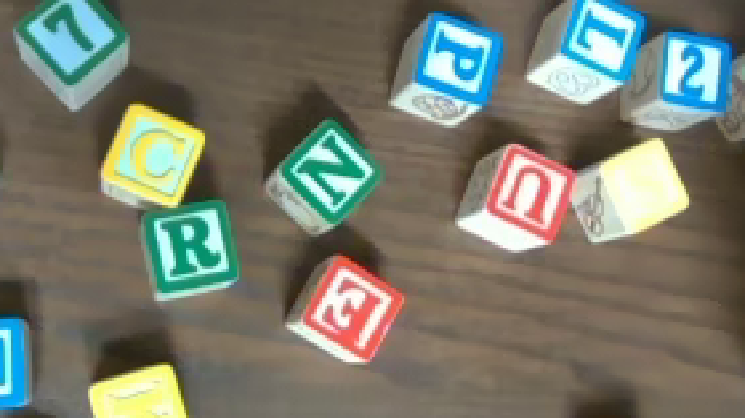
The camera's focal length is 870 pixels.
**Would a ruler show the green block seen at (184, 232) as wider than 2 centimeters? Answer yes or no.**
yes

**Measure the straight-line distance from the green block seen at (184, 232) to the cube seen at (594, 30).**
18.1 centimeters

